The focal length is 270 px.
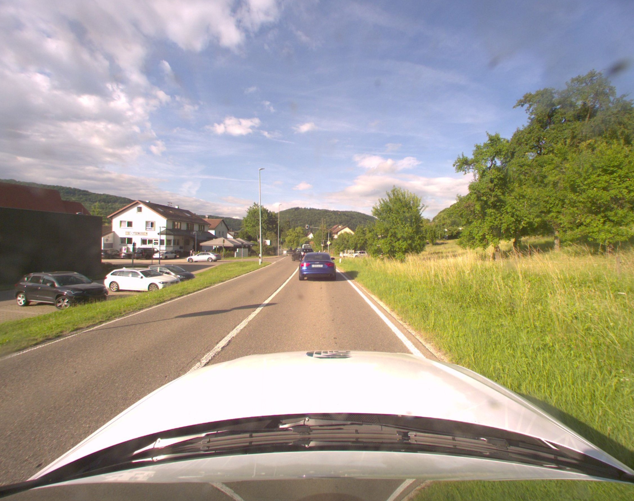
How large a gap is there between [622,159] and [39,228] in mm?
39001

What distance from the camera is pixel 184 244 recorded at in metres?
55.7

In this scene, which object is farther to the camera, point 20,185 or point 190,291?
point 20,185

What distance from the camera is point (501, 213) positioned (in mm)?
16308

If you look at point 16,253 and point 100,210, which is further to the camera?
point 100,210

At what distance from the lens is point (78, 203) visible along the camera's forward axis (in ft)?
225

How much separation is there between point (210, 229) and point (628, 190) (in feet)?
248

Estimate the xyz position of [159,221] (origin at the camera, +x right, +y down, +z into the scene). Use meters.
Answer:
(-28.31, -5.10, 49.86)

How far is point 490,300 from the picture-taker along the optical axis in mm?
6399

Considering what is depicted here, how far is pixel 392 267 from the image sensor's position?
1717cm

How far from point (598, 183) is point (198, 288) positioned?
20.6 meters

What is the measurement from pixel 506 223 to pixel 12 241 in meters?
34.5

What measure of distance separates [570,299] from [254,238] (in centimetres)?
7467

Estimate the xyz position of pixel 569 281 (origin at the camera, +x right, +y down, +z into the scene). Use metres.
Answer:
(7.18, 0.89, 7.55)

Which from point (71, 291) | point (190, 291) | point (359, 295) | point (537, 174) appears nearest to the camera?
point (359, 295)

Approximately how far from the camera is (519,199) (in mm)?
17450

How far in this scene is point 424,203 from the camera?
2289cm

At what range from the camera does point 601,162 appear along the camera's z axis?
14.0 meters

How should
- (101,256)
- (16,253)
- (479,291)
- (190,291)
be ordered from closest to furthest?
1. (479,291)
2. (190,291)
3. (16,253)
4. (101,256)

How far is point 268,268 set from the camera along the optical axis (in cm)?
2266

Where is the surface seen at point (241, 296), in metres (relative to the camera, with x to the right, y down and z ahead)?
(-2.46, 1.48, 8.97)

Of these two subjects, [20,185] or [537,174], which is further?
[20,185]

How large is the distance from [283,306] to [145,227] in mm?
52581
